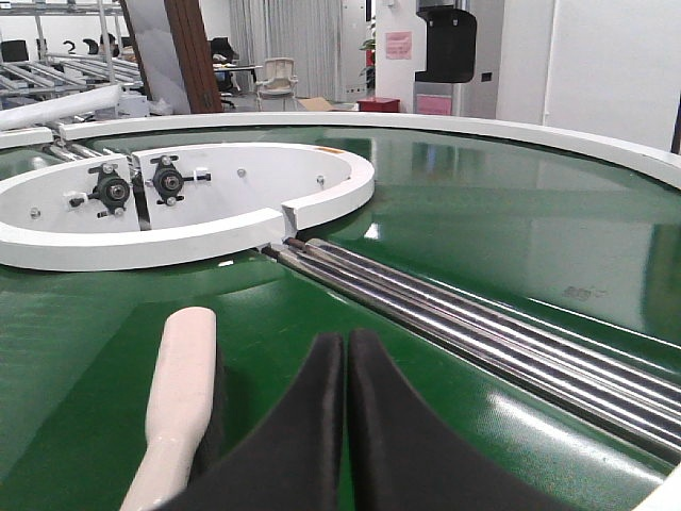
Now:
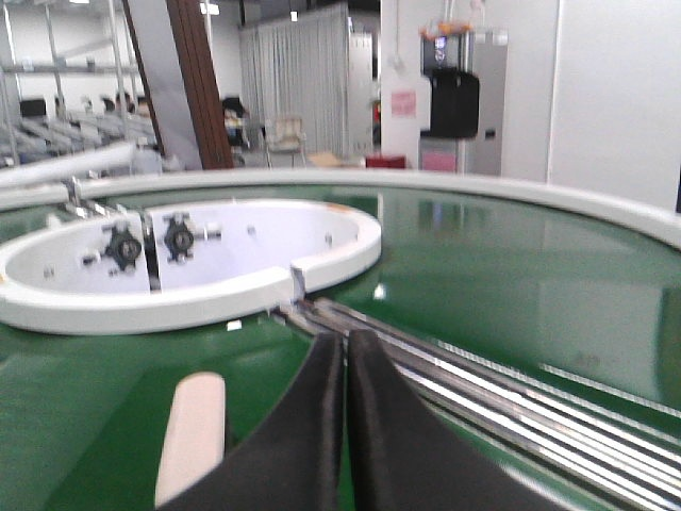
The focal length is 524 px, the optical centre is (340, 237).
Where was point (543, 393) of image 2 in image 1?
[533, 324]
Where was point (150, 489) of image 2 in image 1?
[141, 412]
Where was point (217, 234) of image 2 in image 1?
[207, 176]
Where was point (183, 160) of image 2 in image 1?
[171, 103]
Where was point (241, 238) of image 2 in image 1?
[231, 180]
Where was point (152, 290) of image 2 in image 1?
[142, 230]
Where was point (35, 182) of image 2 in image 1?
[19, 126]
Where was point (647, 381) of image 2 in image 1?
[634, 312]
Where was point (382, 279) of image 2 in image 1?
[375, 218]
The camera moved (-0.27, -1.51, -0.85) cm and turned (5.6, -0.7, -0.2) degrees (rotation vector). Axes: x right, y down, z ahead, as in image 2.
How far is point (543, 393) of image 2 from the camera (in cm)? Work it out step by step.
In image 1: (533, 324)
Lens distortion: small
With the camera's turn undone = (533, 324) rotated by (-5.6, 0.7, 0.2) degrees = (544, 379)
Disparity in y = 379 - 393 = -14 px
Pixels from centre = 379 - 237 = 142 px
Depth = (focal length * move down - pixels from centre * move ahead) / disparity = (524 * (-1.51) - 142 * (-0.85)) / (-14) = (-791.24 - (-120.7)) / (-14) = -670.54 / (-14) = 47.9 cm
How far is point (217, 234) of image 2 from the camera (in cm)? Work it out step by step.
In image 1: (207, 176)
Lens distortion: small
With the camera's turn undone = (207, 176) rotated by (-5.6, 0.7, 0.2) degrees = (215, 227)
Disparity in y = 227 - 234 = -7 px, too small to triangulate
Depth by eye ≈ 116.6 cm
